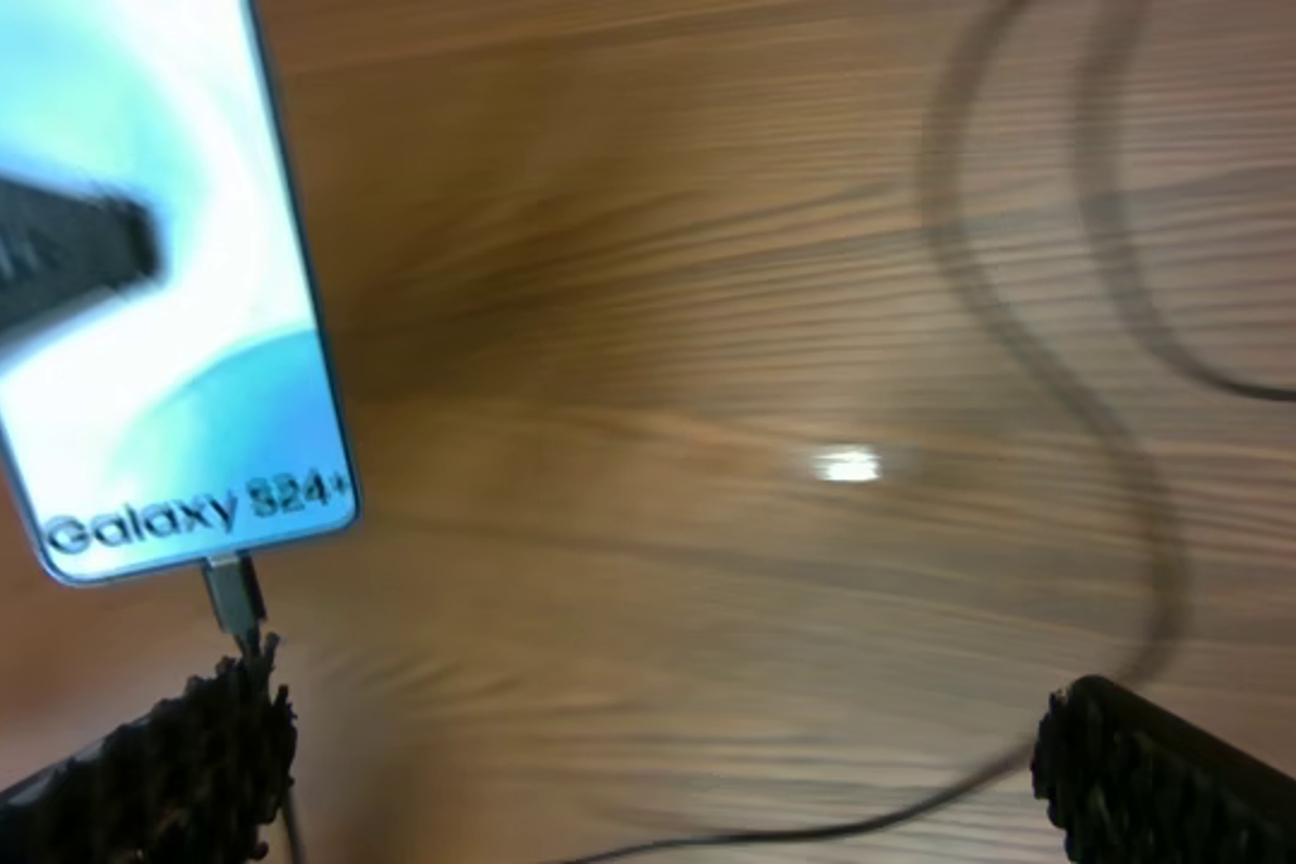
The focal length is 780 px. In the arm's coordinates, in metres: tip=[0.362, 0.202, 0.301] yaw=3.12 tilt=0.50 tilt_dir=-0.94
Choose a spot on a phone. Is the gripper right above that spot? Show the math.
Phone: at (97, 97)
Where the gripper would land: (882, 475)
Offset right in the image ~ -0.144 m
Offset up in the image ~ 0.103 m
Image right, in the arm's axes = (cos(yaw), sin(yaw)) = (cos(3.12), sin(3.12)) = (-1.000, 0.022)
Image up, in the arm's axes = (-sin(yaw), cos(yaw)) = (-0.022, -1.000)
Move = offset right * image right + offset up * image up = -0.144 * (-1.000, 0.022) + 0.103 * (-0.022, -1.000) = (0.142, -0.106) m
Target = tip + move = (0.362, 0.202) + (0.142, -0.106) = (0.504, 0.096) m
Length of the move = sqrt(0.142**2 + (-0.106)**2) = 0.177 m
Lined up (within 0.02 m)? 0.177 >= 0.02, so no
